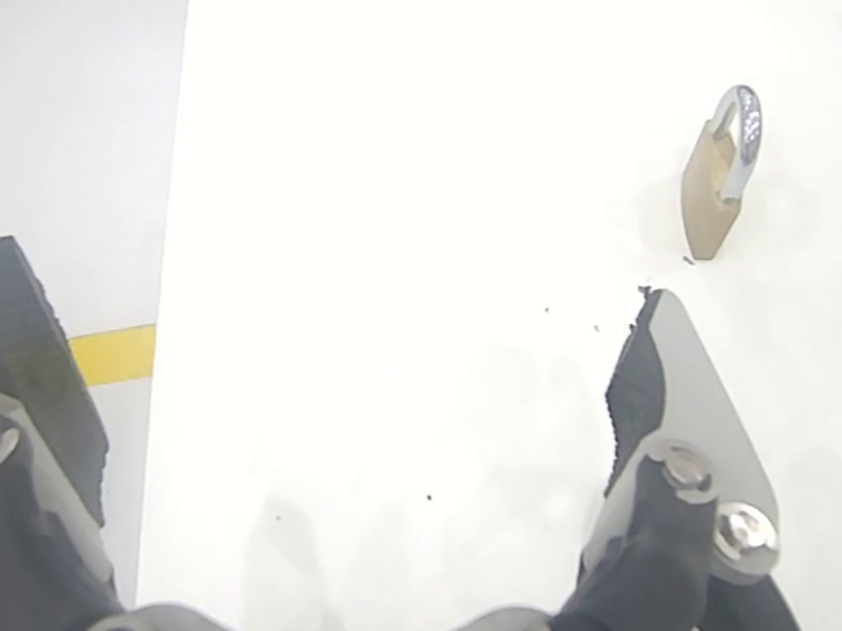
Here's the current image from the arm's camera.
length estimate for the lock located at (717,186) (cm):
7
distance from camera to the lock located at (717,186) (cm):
23
